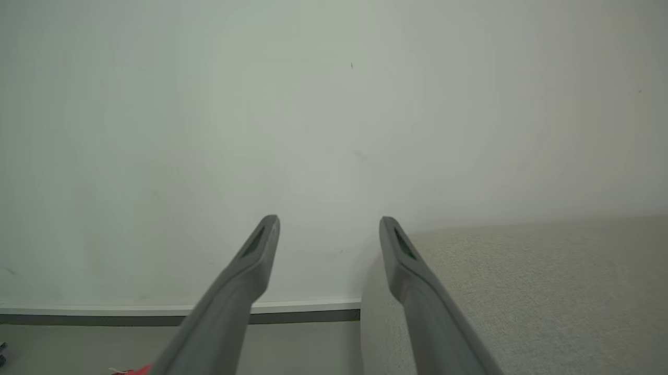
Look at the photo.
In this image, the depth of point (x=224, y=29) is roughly 0.407 meters.
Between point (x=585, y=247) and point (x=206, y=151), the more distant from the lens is point (x=206, y=151).
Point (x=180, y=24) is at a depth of 0.403 meters.
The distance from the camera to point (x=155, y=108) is 0.455 meters.
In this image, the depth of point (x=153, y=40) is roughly 0.410 meters.
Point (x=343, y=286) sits 0.643 meters from the camera.
